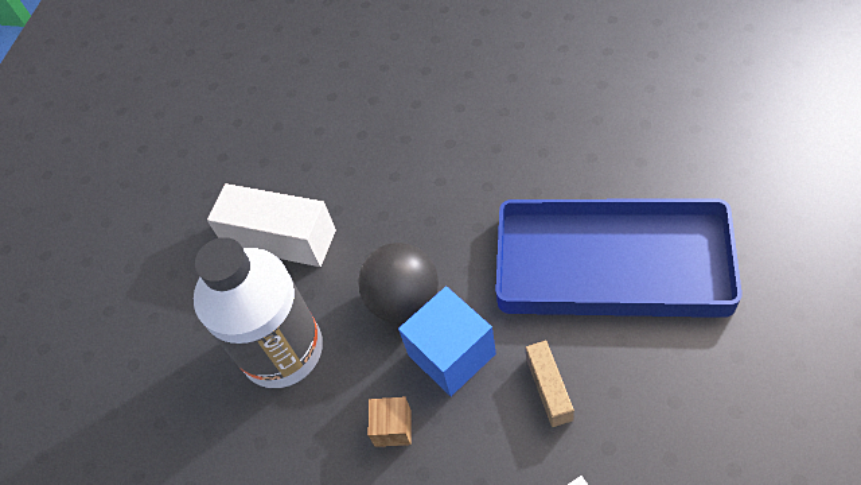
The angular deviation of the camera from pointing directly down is 32 degrees.
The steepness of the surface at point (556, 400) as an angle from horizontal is 1 degree.
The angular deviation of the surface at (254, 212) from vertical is 90 degrees.
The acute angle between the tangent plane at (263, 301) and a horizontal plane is 55 degrees.
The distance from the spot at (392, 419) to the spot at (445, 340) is 2.4 inches.
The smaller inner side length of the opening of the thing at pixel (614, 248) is 3.2 inches.
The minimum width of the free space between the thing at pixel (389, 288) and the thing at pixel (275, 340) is 1.5 inches.
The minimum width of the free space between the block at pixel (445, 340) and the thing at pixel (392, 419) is 1.0 inches.
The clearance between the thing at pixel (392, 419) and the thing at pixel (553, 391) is 3.4 inches.
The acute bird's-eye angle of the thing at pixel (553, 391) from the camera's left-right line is 74 degrees.
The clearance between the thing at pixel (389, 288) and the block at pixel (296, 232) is 1.8 inches.
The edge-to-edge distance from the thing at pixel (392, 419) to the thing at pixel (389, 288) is 2.2 inches.
